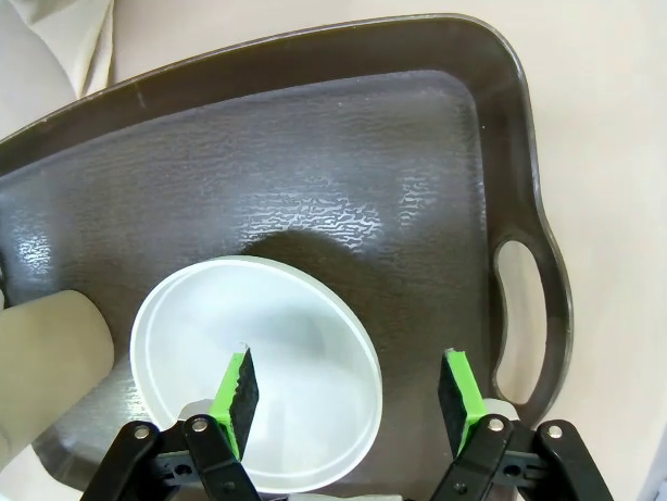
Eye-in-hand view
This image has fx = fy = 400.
From the viewpoint of this photo, point [479, 348] is 19.1 cm away.
From the viewpoint of this photo, point [78, 315] is 21.8 cm away.
The camera is separated from point [123, 186] by 22.2 cm.
The depth of point [116, 260] is 23.5 cm.
